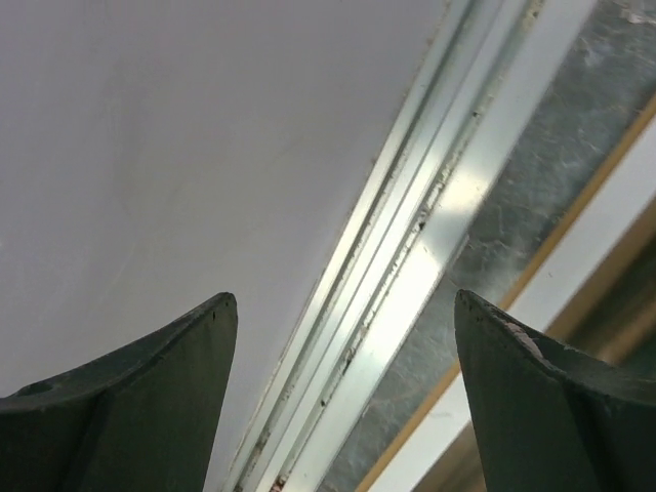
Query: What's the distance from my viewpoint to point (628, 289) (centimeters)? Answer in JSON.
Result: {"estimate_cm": 17.1}
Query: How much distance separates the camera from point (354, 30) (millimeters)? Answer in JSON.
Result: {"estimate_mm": 199}
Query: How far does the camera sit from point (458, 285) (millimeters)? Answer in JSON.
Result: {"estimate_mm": 211}
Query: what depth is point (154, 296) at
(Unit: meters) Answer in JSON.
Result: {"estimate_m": 0.207}
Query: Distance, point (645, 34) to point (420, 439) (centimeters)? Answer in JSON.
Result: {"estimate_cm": 20.6}
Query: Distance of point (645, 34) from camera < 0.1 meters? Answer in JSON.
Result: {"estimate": false}
